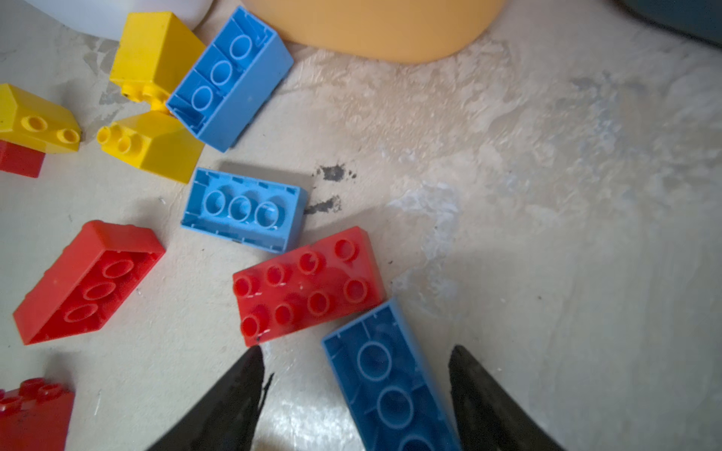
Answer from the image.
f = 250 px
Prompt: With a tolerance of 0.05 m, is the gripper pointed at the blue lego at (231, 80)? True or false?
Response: false

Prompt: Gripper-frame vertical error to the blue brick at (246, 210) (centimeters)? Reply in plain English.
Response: For the arm to point straight at the blue brick at (246, 210), its up/down shift in the tool frame is 3.2 cm up.

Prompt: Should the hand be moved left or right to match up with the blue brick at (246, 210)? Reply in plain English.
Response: For alignment with the blue brick at (246, 210), the direction of travel is left.

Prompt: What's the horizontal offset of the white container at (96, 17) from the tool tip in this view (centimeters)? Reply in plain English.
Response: For the fingers to line up with the white container at (96, 17), the hand should shift 15.2 cm to the left.

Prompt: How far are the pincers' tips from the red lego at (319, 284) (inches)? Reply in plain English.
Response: The red lego at (319, 284) is located 1.3 in from the end effector's fingertips.

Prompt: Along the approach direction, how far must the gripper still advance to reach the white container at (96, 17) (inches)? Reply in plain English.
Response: The remaining forward travel before the fingers are even with the white container at (96, 17) is 4.9 in.

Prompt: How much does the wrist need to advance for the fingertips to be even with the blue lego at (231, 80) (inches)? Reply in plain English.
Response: The axial distance from the jaws to the blue lego at (231, 80) is 3.5 in.

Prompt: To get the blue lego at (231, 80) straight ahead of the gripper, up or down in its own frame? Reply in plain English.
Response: In the tool frame, pointing straight at the blue lego at (231, 80) requires the gripper to move up.

